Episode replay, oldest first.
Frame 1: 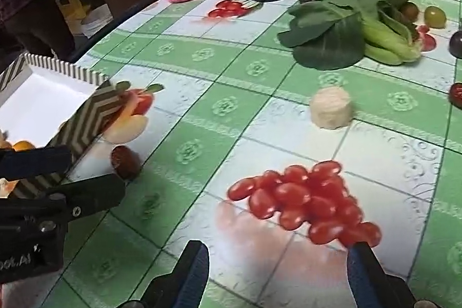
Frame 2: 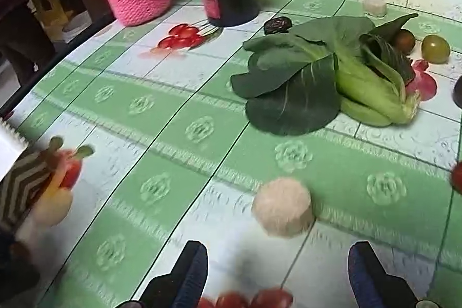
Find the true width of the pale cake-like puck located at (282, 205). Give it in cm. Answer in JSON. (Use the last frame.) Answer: {"estimate_cm": 2.9}
